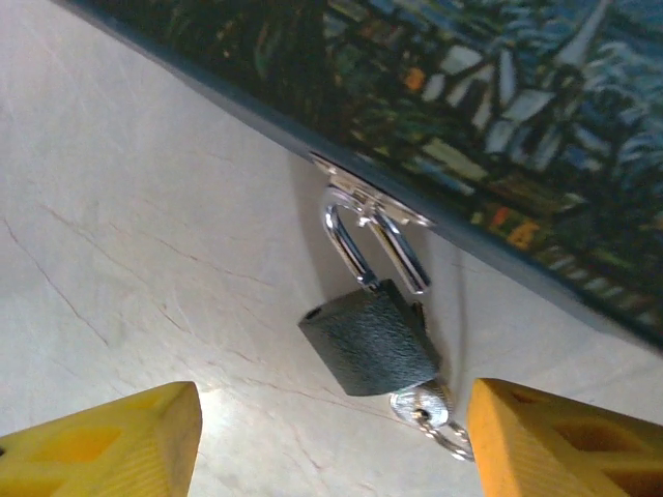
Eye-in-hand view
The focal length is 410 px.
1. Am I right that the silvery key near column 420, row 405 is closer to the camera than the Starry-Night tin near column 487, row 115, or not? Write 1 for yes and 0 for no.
0
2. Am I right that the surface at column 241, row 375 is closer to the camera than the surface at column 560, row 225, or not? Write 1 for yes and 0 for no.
0
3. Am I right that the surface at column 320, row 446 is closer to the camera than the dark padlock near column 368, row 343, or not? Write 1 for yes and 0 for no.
0
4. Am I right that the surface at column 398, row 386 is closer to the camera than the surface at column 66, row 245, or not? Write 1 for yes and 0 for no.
1
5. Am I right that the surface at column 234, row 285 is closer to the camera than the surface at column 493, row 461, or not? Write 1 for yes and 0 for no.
0
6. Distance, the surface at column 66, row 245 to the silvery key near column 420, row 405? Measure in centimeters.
That's roughly 13.1cm.
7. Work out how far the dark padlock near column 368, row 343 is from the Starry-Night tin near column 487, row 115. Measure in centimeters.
I get 6.8cm.
